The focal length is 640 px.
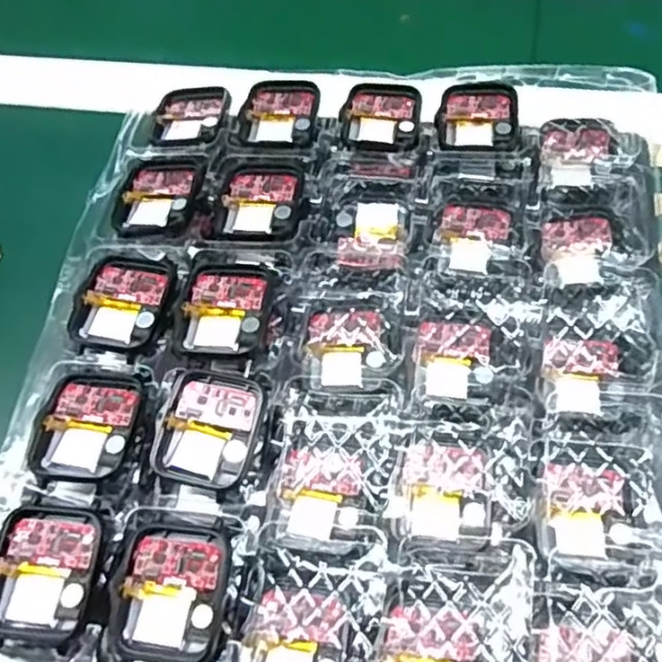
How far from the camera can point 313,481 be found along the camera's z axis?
0.807 ft

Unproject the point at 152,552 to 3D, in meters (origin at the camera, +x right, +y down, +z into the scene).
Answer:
(-0.062, 0.078, 0.230)

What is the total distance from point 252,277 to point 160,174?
8.2 cm

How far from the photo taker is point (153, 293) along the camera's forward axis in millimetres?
278

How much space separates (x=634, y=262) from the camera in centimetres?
25.9

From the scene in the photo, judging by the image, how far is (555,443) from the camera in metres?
0.23

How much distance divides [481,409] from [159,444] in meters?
0.12

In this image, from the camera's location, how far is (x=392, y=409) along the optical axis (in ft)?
0.82

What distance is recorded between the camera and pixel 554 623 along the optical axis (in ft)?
0.68

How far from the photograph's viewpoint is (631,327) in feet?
0.81

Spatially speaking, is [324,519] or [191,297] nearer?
[324,519]

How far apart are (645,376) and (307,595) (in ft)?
0.49

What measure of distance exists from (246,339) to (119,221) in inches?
3.71

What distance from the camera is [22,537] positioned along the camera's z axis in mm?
237

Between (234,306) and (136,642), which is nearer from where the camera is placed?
(136,642)

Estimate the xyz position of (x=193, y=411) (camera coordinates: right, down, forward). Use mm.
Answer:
(-52, 31, 251)

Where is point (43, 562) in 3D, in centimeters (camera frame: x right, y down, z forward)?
(-10.1, 8.2, 23.4)

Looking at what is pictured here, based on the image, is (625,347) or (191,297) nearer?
(625,347)

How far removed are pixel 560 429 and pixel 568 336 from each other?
1.55 inches

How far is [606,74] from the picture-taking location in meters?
0.30
